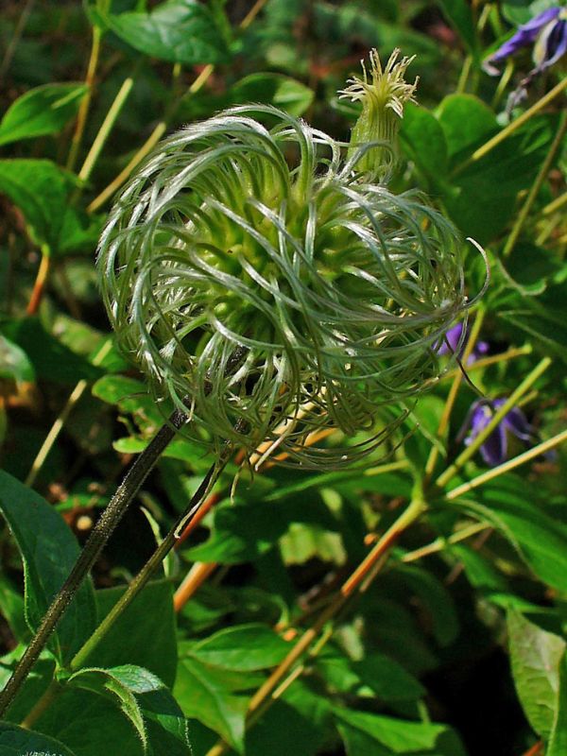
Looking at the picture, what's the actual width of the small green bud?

about 0.9 cm

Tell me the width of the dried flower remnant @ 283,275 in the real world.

about 4.9 cm

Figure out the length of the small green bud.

about 1.8 cm

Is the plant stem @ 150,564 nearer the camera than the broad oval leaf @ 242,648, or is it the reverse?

the plant stem

